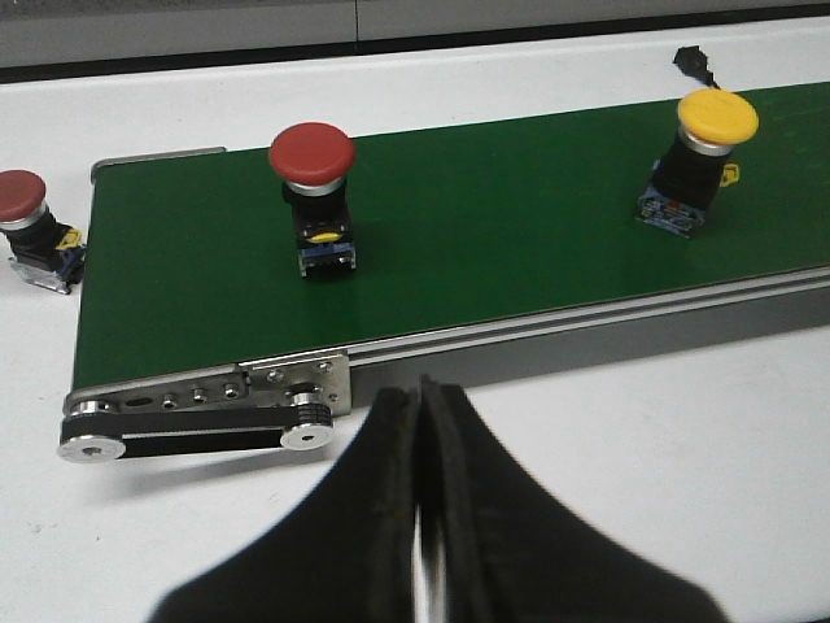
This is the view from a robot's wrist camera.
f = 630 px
- the red button seen at (313, 155) grasp width: 3.7 centimetres.
- distance from the yellow button seen at (716, 116) to the green conveyor belt seen at (502, 219): 11.9 centimetres.
